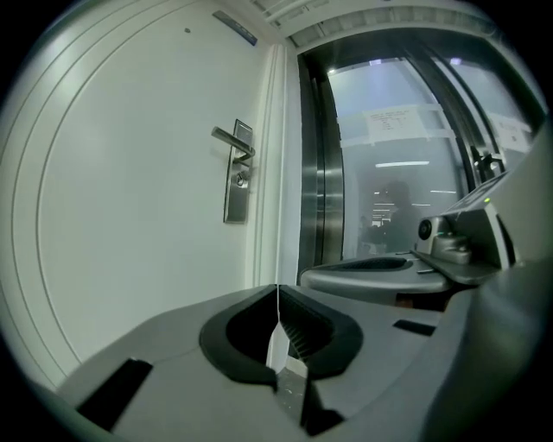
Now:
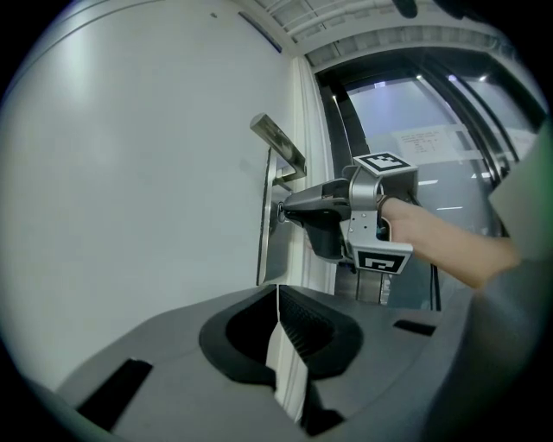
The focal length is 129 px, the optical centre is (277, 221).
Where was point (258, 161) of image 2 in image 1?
[224, 148]
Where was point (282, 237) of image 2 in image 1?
[240, 194]
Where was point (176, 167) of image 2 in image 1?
[178, 158]
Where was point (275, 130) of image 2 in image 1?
[224, 133]
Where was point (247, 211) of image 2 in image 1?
[216, 178]
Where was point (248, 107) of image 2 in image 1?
[216, 113]
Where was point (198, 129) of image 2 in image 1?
[186, 136]
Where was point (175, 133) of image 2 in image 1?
[175, 141]
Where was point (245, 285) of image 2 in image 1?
[215, 218]
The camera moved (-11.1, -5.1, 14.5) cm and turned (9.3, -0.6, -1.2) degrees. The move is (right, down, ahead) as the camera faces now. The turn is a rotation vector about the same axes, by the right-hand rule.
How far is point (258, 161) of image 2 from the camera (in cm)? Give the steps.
Same point in image 1: (224, 148)
Lens distortion: too large to triangulate
Depth by eye ≈ 21.2 cm
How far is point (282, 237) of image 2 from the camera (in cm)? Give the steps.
Same point in image 1: (240, 194)
Lens distortion: small
With the camera's turn undone = (240, 194) rotated by (-9.3, 0.6, 1.2) degrees = (243, 215)
Disparity in x = 243 - 282 = -39 px
Pixels from centre = 243 - 277 = -34 px
Depth = (focal length · move right - pixels from centre · move ahead) / disparity = (129 · (-11.1) - (-34) · 14.5) / (-39) = (-1431.9 - (-493)) / (-39) = -938.9 / (-39) = 24.1 cm
